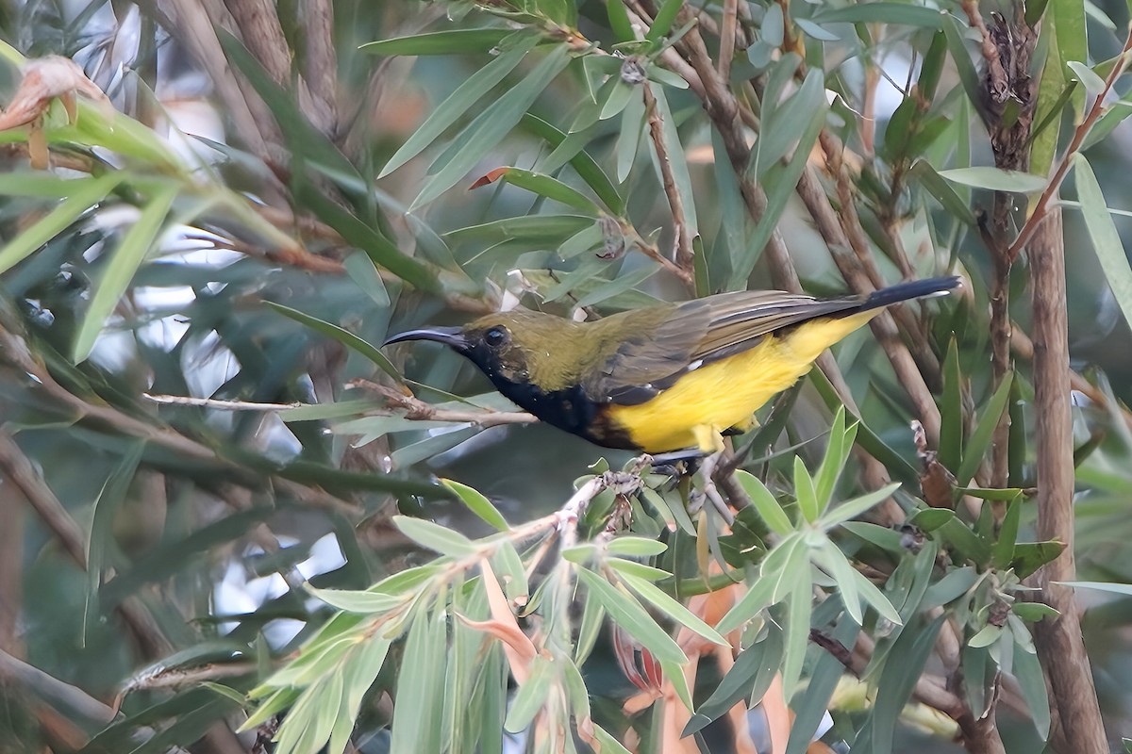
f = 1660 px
Let's figure out how wide the sunbird near (666, 363) is. Give it in centimeters. Leave out the unit.
2.8
What would a ruler say the sunbird near (666, 363) is, lengthwise? Give it in centimeters. Leave out the unit.
11.0
Tell me the distance from the viewpoint to the sunbird near (666, 363). Give it in centimeters. Leave out the unit.
32.2
